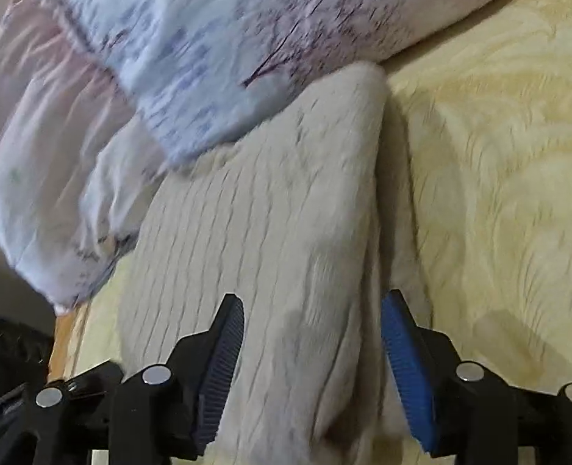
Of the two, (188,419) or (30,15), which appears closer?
(188,419)

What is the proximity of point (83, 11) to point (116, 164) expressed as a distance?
0.600ft

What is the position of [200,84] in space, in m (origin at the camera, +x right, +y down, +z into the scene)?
(-0.072, -0.121, 0.289)

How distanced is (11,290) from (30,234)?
0.673 metres

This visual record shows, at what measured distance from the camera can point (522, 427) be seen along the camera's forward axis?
0.200 feet

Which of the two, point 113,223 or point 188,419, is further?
point 113,223

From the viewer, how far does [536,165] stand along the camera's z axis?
140mm

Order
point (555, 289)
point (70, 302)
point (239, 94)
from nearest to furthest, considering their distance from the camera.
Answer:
1. point (555, 289)
2. point (239, 94)
3. point (70, 302)

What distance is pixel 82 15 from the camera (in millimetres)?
303

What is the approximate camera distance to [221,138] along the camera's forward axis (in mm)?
317

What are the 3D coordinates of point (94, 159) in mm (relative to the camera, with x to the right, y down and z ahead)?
(-241, -87, 421)

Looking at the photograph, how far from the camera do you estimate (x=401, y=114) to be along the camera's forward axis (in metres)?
0.223

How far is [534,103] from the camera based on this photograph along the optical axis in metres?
0.151

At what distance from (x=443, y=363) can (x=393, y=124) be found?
0.528ft

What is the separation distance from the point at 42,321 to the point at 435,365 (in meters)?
1.278

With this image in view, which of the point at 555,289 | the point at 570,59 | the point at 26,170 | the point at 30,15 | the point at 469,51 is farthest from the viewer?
the point at 26,170

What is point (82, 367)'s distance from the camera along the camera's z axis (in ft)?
1.414

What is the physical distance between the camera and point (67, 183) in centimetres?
43.9

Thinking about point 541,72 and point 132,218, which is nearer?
point 541,72

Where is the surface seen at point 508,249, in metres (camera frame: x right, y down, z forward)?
(0.092, 0.008, 0.138)

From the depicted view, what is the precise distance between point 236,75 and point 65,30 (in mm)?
249

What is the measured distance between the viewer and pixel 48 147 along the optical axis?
0.401m

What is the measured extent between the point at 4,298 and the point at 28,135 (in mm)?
842
